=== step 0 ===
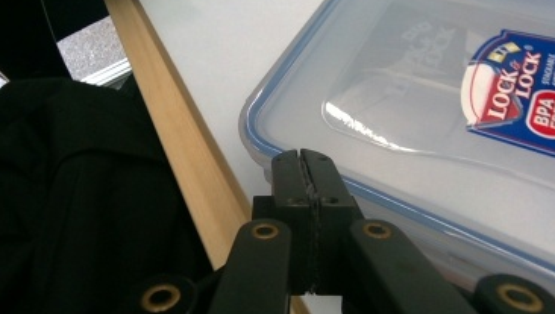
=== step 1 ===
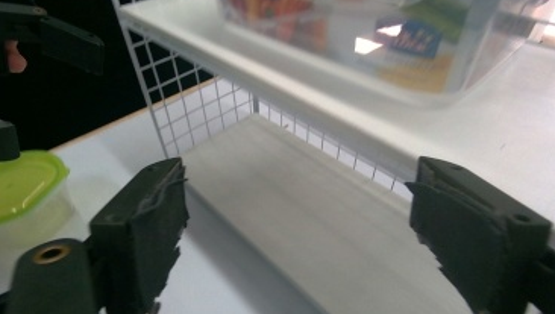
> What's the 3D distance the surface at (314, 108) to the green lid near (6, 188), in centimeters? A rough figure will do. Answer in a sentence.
The straight-line distance between the surface at (314, 108) and the green lid near (6, 188) is 34 cm.
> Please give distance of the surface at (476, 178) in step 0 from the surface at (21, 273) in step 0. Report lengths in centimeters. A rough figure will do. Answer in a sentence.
As the crow flies, the surface at (476, 178) in step 0 to the surface at (21, 273) in step 0 is 26 cm.
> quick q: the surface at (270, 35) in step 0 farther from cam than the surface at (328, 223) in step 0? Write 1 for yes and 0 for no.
1
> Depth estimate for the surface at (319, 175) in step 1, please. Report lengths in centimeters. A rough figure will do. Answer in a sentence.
The image puts the surface at (319, 175) in step 1 at a depth of 39 cm.
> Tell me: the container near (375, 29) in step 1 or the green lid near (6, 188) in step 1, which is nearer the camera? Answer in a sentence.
Of the container near (375, 29) in step 1 and the green lid near (6, 188) in step 1, the camera is closer to the container.
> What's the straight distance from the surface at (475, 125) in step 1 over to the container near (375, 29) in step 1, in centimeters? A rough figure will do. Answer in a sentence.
Between the surface at (475, 125) in step 1 and the container near (375, 29) in step 1, the distance is 6 cm.
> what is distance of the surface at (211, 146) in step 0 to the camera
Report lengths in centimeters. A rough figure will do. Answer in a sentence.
The surface at (211, 146) in step 0 appears at a camera distance of 21 cm.
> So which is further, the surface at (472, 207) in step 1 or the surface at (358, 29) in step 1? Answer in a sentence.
In terms of distance to the camera, between the surface at (472, 207) in step 1 and the surface at (358, 29) in step 1 the larger belongs to the surface at (358, 29) in step 1.
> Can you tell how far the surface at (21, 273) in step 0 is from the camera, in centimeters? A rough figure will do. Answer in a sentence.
The distance from the camera to the surface at (21, 273) in step 0 comes out to 19 cm.
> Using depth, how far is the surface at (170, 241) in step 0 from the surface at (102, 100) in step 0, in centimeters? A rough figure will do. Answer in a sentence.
A string stretched from the surface at (170, 241) in step 0 to the surface at (102, 100) in step 0 would measure 15 cm.
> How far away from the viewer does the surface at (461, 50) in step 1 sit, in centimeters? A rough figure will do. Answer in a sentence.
Seen from the camera, the surface at (461, 50) in step 1 lies at a depth of 14 cm.
